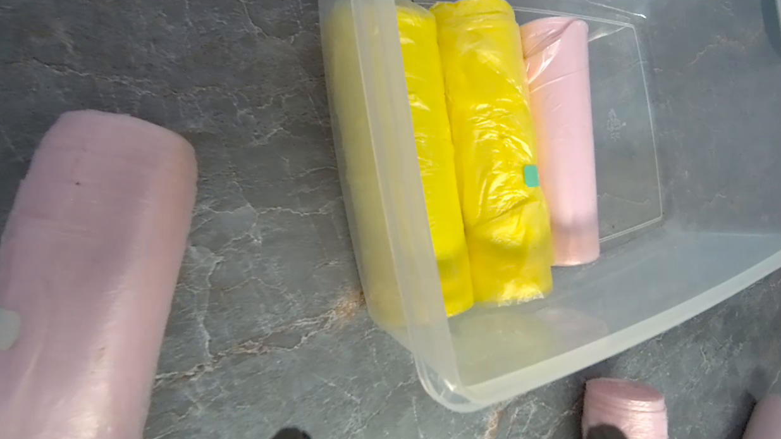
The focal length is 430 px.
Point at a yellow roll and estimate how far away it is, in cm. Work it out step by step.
Location: (504, 209)
Edges: (455, 156), (534, 144)
Size in pixels = sqrt((534 - 455)**2 + (156 - 144)**2) = 80 px
Physical size ~ 4.0 cm
Distance = focal length * physical size / size in pixels = 430 * 4.0 / 80 = 21.5 cm
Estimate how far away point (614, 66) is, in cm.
32.7
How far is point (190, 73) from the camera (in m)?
0.184
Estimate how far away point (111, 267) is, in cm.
12.9
